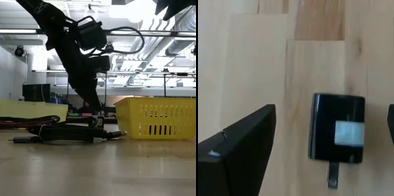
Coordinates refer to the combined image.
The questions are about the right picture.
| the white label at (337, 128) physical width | 19 millimetres |
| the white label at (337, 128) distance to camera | 130 millimetres |
